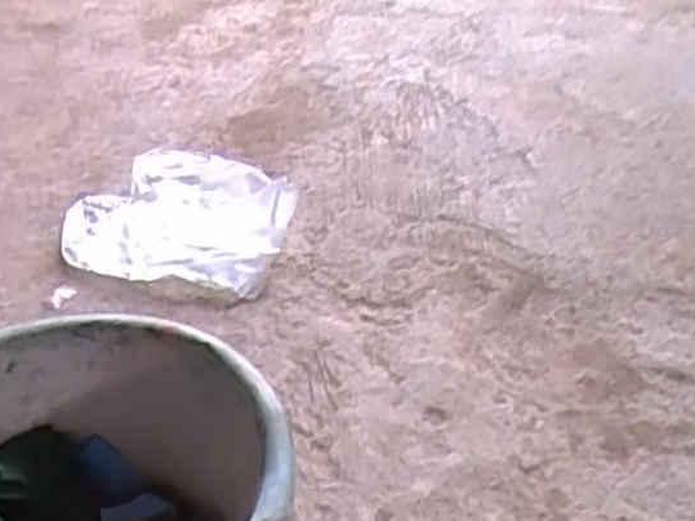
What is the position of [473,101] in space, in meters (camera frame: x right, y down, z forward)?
(0.161, -0.203, 1.191)

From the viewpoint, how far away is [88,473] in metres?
0.60

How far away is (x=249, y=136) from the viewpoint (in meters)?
1.12

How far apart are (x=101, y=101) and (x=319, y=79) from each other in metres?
0.28

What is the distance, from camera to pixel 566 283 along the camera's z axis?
0.90 meters

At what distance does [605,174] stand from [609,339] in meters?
0.29

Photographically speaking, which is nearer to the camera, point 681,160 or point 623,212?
point 623,212

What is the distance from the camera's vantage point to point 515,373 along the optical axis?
78.8cm

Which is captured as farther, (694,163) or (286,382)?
(694,163)

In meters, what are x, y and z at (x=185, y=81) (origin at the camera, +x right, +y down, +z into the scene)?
(-0.215, -0.236, 1.231)

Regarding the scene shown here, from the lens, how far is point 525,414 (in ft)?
2.47

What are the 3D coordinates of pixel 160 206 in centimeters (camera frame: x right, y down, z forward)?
(-19.1, -5.5, 95.0)

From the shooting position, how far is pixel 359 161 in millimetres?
1068

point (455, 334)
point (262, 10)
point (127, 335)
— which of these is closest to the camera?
point (127, 335)

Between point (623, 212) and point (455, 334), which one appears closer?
point (455, 334)

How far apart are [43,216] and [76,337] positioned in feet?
1.30

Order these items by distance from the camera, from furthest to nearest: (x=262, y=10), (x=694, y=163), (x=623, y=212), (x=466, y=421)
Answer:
(x=262, y=10)
(x=694, y=163)
(x=623, y=212)
(x=466, y=421)

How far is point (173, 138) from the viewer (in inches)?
43.40

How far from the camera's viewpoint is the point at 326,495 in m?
0.67

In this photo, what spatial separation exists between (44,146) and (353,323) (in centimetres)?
46.2

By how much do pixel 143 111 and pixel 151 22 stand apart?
0.929ft

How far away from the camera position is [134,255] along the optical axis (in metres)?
0.88

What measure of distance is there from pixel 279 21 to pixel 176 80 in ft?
0.84
